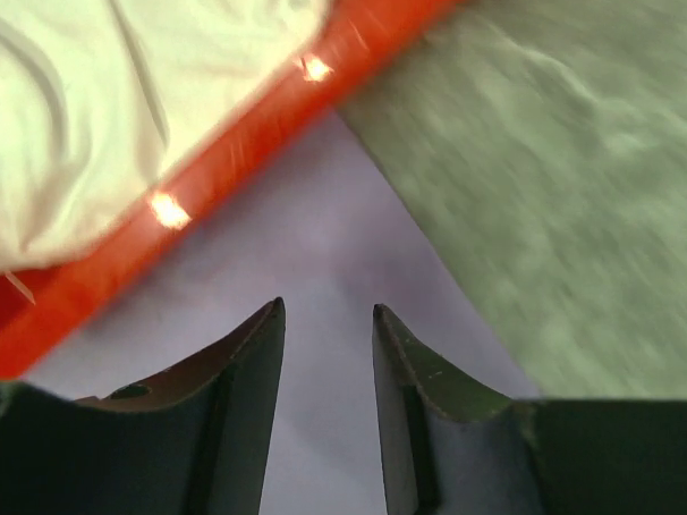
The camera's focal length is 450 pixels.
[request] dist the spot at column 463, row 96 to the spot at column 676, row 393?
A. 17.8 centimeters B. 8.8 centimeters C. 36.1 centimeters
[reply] A.
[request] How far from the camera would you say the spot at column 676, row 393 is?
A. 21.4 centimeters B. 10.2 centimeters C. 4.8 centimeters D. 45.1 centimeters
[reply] A.
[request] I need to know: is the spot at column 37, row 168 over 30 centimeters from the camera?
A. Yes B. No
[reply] B.
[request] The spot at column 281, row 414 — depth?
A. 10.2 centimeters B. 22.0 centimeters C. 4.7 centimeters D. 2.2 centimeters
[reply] B.
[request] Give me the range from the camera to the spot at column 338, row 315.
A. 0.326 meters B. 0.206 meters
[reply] B.
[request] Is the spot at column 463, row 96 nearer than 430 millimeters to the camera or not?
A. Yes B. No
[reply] A.
